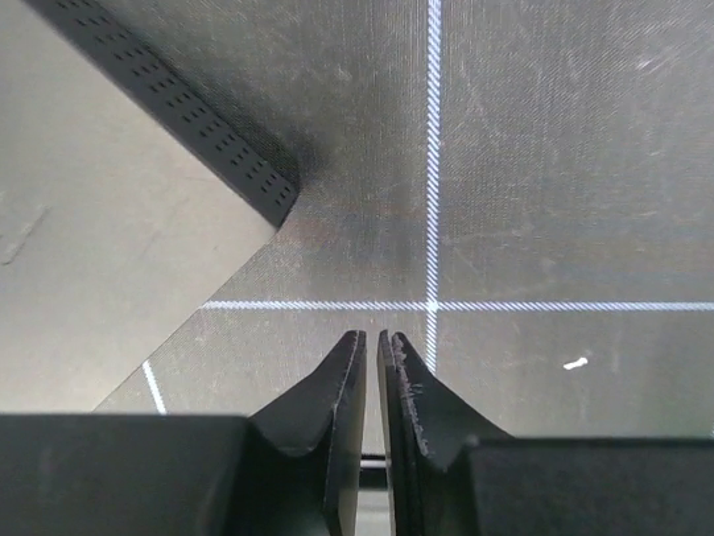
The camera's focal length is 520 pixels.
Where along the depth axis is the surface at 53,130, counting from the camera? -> Somewhere near 123 mm.
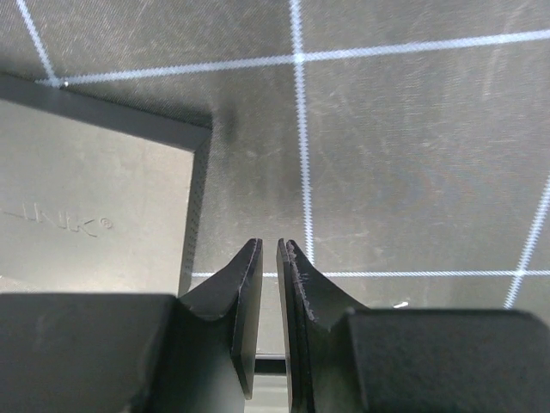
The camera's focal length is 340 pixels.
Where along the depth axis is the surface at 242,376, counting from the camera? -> Somewhere near 81 mm.
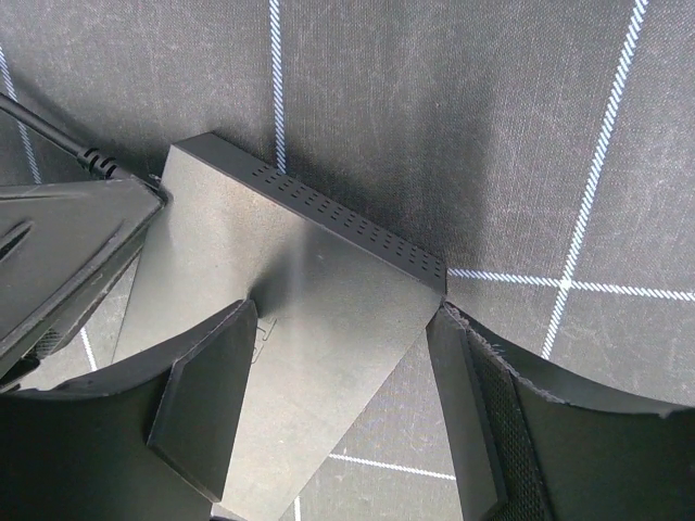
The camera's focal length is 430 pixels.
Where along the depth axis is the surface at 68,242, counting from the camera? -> Somewhere near 130 mm.
